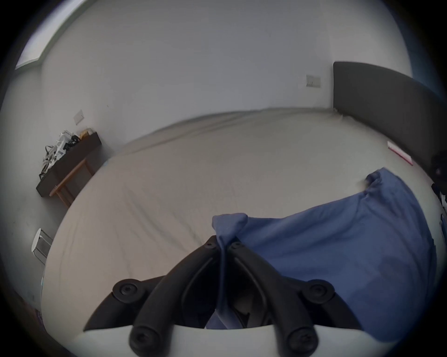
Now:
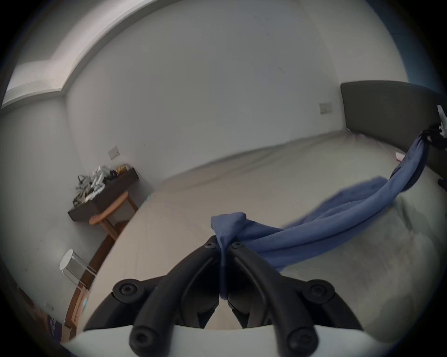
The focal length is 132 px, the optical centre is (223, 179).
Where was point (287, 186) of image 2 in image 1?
[249, 147]
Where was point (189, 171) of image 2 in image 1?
[150, 133]
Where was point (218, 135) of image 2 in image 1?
[184, 94]
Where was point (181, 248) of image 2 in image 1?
[110, 213]
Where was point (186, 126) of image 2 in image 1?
[151, 84]
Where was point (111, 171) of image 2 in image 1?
[72, 137]
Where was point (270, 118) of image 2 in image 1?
[246, 80]
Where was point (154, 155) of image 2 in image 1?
[117, 117]
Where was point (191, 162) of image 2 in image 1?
[153, 123]
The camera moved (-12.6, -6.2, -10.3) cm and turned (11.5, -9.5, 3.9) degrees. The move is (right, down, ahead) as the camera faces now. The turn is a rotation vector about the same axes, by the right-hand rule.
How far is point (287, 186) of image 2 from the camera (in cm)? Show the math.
Same point in image 1: (249, 147)
Lens distortion: too large to triangulate
Depth ≈ 54.4 cm
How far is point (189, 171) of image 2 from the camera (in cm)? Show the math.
Same point in image 1: (150, 133)
Lens distortion: too large to triangulate
Depth ≈ 113.5 cm
